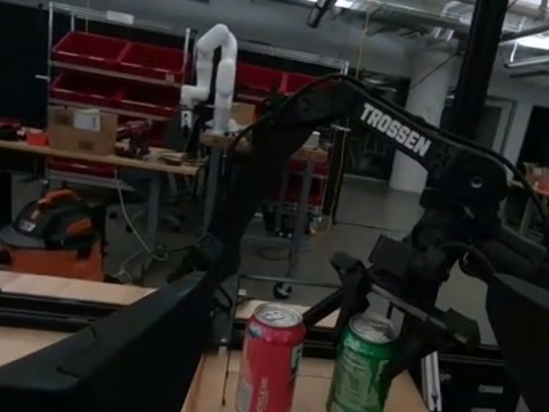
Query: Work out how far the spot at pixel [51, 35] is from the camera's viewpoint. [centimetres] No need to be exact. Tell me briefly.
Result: The spot at pixel [51, 35] sits 438cm from the camera.
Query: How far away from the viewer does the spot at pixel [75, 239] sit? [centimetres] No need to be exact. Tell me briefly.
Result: The spot at pixel [75, 239] is at a depth of 228cm.
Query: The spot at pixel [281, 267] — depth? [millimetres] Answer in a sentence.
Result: The estimated depth of the spot at pixel [281, 267] from the camera is 3323mm.
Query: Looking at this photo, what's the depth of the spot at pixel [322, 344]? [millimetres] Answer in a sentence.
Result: Seen from the camera, the spot at pixel [322, 344] lies at a depth of 719mm.
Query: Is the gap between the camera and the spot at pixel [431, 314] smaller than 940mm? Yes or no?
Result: Yes.
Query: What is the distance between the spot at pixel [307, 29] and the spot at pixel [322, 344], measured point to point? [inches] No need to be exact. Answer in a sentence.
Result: The direct distance between the spot at pixel [307, 29] and the spot at pixel [322, 344] works out to 198in.
